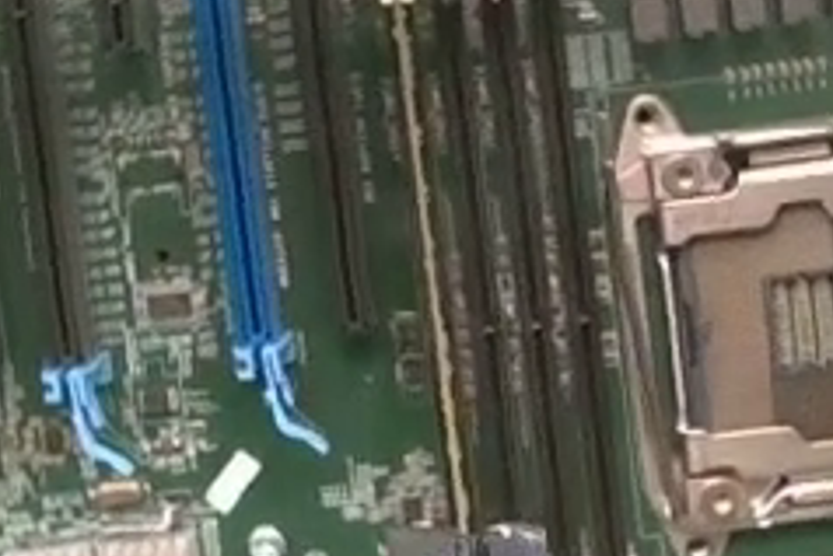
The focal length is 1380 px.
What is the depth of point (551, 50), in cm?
29.0
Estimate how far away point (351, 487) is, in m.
0.30
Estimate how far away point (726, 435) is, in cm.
29.2
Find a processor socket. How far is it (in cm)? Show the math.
Location: (810, 337)
Edge pixels: (784, 130), (827, 519)
Span in the image = √((827 - 784)² + (519 - 130)²) = 391 px
Physical span ≈ 8.3 cm
Depth = focal length × physical span / span in the image = 1380 × 8.3 / 391 = 29.3 cm
